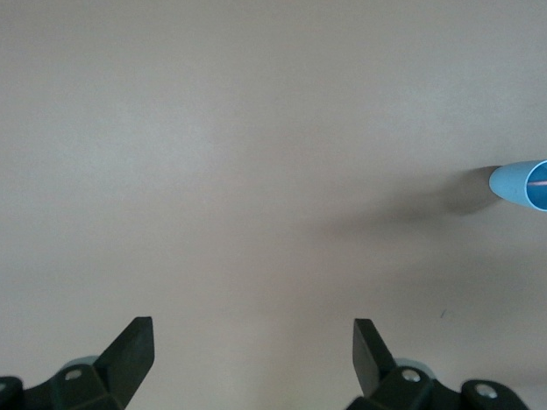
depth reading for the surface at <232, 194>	0.60 m.
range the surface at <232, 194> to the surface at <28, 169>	0.36 m.
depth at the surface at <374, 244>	0.62 m.
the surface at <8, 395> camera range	0.10 m.
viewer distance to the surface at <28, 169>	0.59 m.
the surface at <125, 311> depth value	0.63 m.
